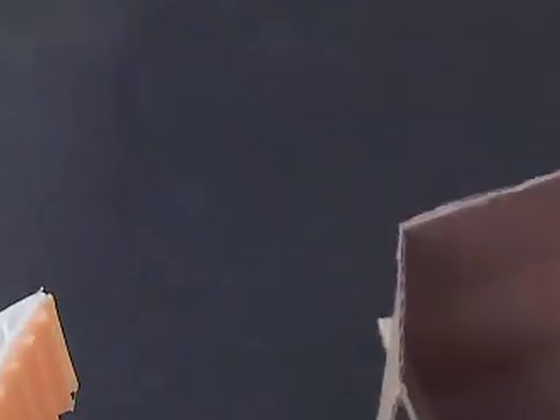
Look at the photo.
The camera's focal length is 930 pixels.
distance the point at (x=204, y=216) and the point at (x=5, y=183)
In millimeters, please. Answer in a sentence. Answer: It's about 148 mm.
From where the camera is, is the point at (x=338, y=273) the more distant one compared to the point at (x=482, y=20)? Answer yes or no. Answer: No
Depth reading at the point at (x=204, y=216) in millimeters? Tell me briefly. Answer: Estimated at 524 mm.
